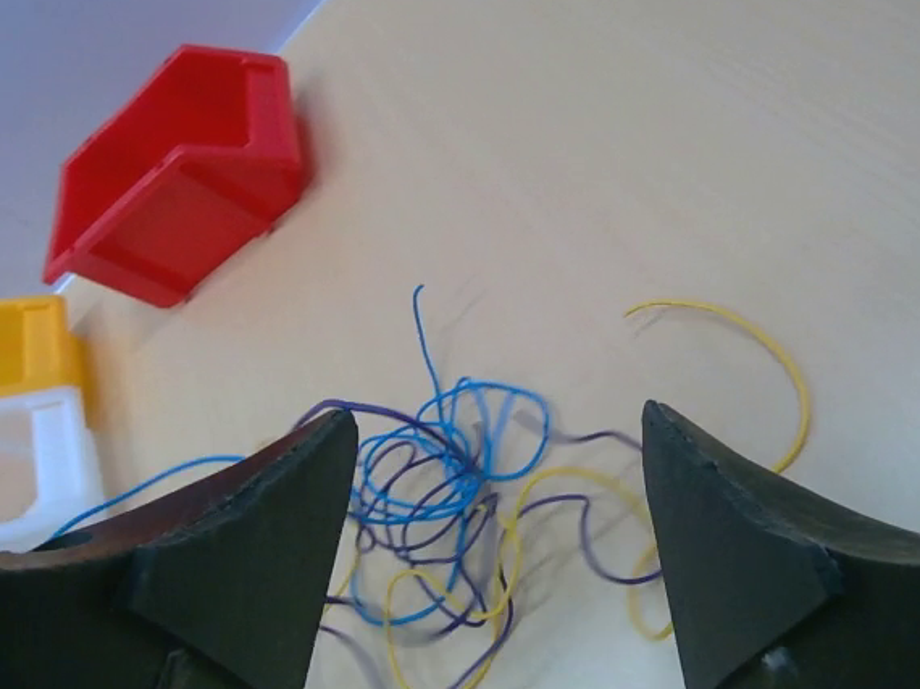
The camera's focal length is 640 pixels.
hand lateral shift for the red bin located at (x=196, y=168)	Left: 18.7 cm
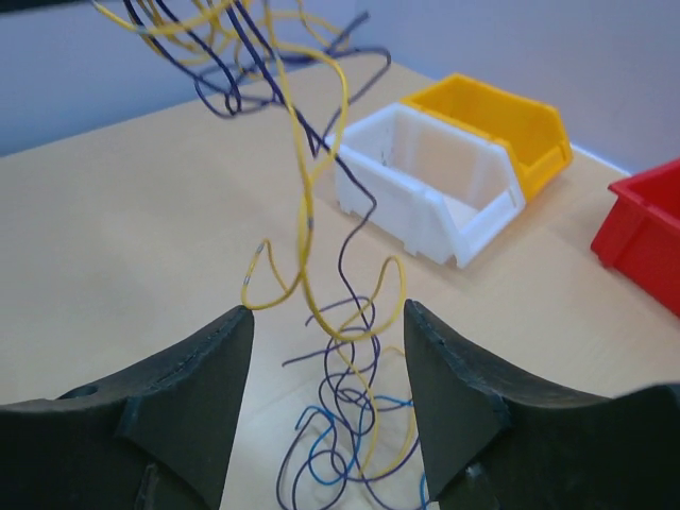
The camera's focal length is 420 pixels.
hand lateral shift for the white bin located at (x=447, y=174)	Right: 12.5 cm
